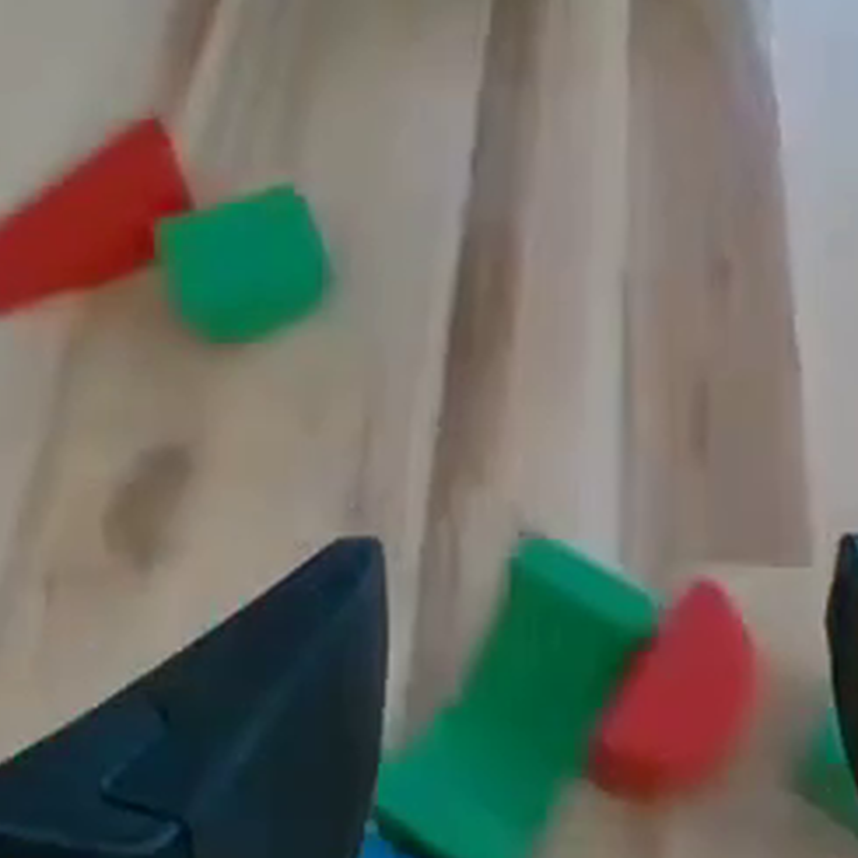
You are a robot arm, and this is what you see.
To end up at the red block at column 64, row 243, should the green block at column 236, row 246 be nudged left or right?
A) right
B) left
B)
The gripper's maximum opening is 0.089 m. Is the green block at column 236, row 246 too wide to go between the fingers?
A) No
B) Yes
A)
